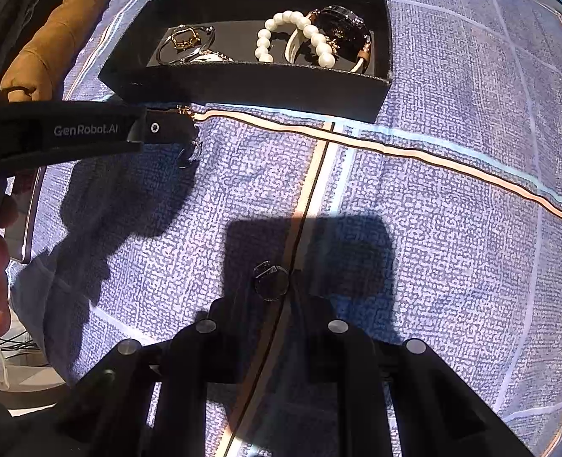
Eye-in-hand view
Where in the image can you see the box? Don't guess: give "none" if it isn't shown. x=253, y=86
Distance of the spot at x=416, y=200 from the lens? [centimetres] 12.8 centimeters
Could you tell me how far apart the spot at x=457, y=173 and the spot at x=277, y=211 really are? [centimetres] 11.2 centimeters
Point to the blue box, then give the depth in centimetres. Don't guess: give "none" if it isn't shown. none
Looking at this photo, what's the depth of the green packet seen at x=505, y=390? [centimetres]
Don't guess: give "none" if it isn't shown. none
